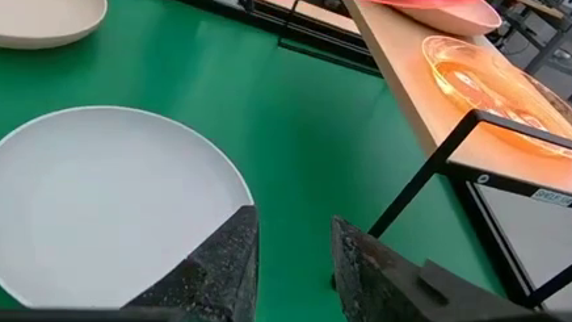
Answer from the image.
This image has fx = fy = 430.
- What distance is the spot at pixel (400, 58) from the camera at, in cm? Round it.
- Roughly 35 centimetres from the viewpoint.
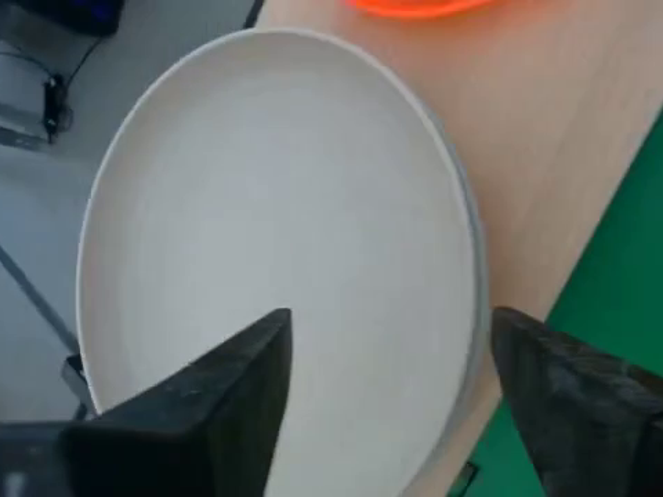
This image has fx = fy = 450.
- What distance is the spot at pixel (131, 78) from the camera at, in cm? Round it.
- Roughly 208 centimetres from the viewpoint.
